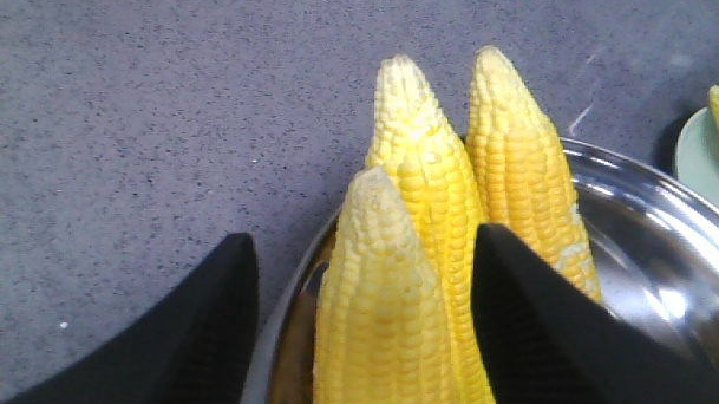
[request] The light green round plate @ [704, 168] would end up on which side, left or right, if the picture were turned through 360°?
[reply] Right
[request] If I push the light green round plate @ [704, 168] from its left side, will it move toward the centre or away from the centre of the photo?
[reply] Away from the centre
